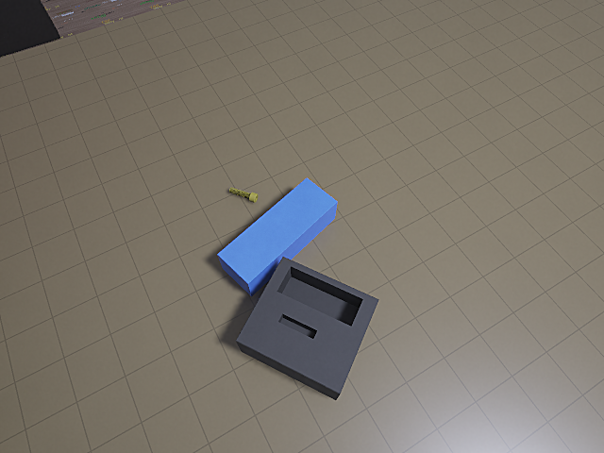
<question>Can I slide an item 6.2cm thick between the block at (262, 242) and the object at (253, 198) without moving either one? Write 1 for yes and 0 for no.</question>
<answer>0</answer>
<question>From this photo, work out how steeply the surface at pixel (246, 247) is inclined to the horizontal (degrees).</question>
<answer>0</answer>
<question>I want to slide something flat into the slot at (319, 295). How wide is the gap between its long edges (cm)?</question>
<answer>2.4</answer>
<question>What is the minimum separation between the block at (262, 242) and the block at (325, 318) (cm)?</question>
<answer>0.5</answer>
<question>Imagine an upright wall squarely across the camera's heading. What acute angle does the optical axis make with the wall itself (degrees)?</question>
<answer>29</answer>
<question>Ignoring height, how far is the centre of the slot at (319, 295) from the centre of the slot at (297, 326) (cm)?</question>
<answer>3.0</answer>
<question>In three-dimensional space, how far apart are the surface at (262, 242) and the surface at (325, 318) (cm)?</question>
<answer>8.6</answer>
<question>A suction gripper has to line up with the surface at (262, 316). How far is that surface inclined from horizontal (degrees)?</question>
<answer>0</answer>
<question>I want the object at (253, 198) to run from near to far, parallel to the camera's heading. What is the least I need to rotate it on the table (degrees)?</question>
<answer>70</answer>
